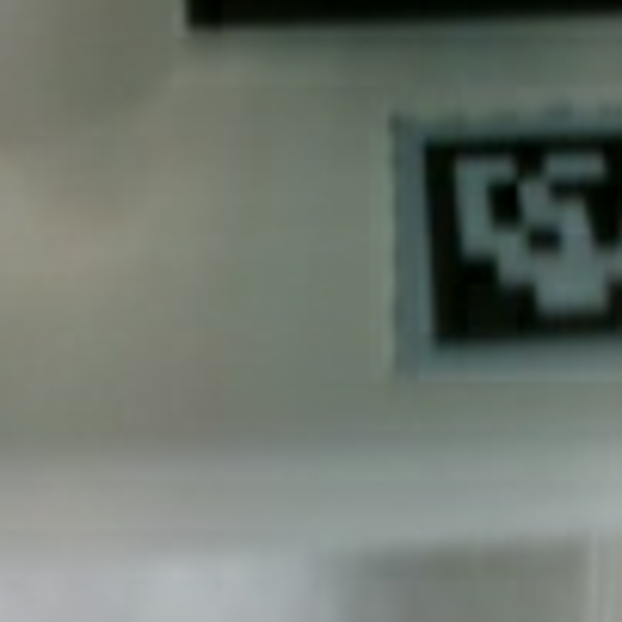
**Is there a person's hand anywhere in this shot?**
No, none visible.

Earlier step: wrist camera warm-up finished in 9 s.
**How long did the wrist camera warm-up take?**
The warm-up took 9 s.

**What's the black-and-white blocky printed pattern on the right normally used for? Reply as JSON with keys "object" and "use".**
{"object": "fiducial marker", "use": "letting a camera identify and locate things"}

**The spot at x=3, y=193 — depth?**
69 mm

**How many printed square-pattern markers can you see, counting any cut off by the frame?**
There is one, cut off at the right edge.

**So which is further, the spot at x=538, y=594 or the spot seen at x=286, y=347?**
the spot at x=538, y=594

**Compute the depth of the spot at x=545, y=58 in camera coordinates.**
79 mm

